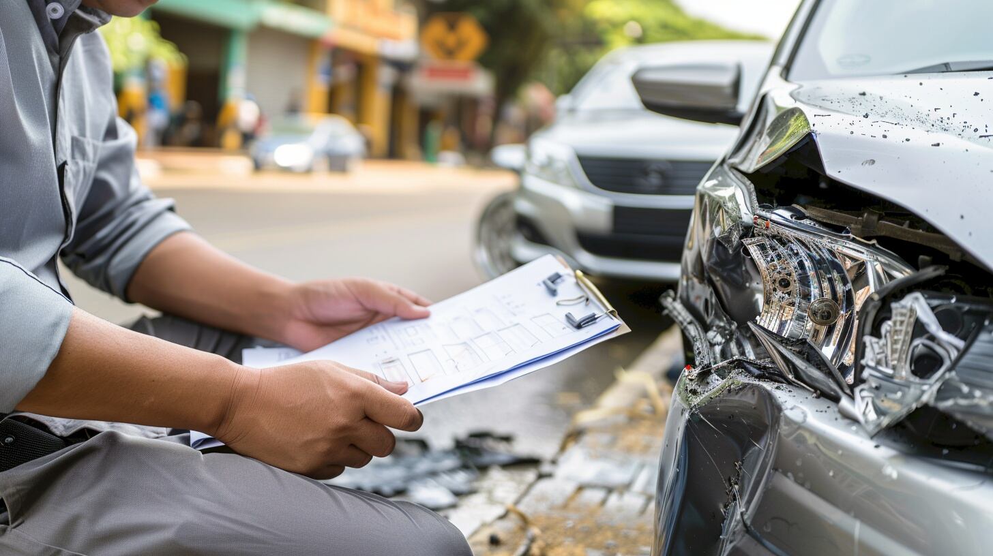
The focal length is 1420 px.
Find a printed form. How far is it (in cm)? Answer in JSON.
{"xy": [472, 336], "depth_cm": 95.4}
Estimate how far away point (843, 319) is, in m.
0.800
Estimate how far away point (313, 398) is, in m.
0.843
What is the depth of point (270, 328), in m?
1.052
